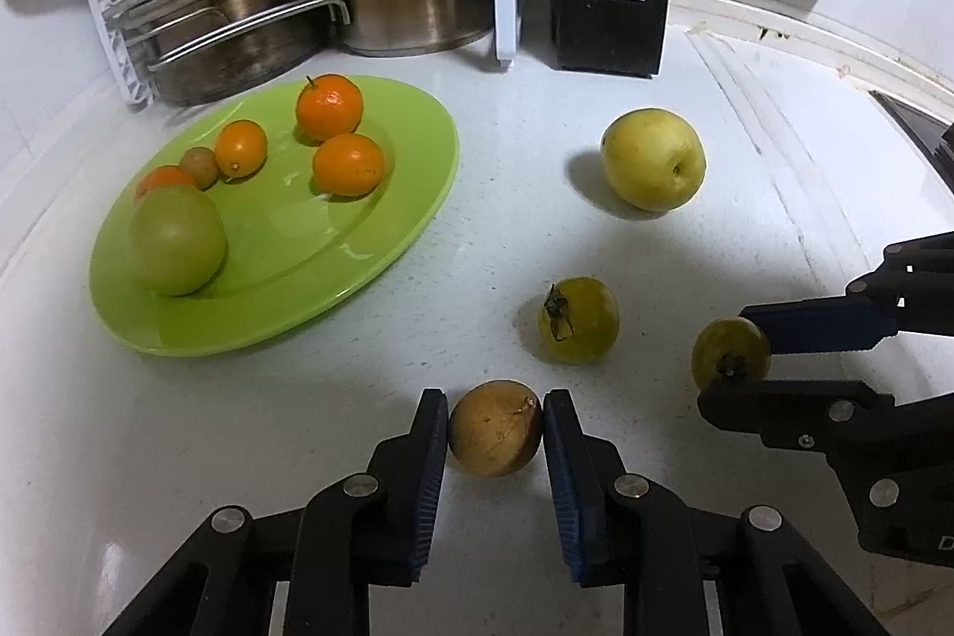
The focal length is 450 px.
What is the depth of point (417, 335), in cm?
16.7
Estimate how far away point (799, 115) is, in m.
0.290
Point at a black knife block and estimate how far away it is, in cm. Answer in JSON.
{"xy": [607, 31], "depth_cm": 28.4}
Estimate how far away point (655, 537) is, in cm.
6.4
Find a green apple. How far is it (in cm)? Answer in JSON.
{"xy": [177, 240], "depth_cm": 15.0}
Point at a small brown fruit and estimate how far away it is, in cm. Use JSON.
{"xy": [495, 428], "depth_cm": 10.9}
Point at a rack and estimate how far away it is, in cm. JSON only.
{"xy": [283, 14], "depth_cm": 27.5}
